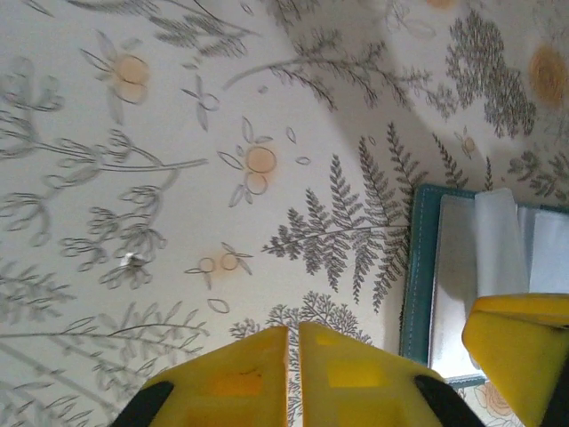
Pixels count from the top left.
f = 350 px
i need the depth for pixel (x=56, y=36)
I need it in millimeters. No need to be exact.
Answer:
116
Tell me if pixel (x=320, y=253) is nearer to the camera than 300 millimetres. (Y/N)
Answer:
Y
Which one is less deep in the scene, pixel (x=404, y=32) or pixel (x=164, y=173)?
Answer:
pixel (x=164, y=173)
